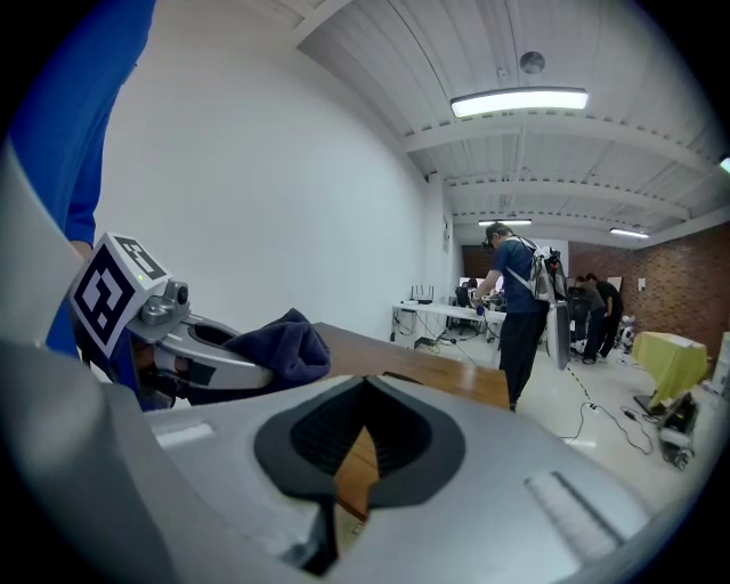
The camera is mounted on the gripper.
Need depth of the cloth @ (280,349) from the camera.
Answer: 144 mm
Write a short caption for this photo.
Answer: Robot grippers at work in a busy lab
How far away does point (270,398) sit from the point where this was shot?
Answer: 68 mm
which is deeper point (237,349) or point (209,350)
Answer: Point (237,349)
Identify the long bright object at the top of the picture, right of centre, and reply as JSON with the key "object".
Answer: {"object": "ceiling light"}
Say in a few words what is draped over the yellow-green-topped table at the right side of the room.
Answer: A yellow-green tablecloth
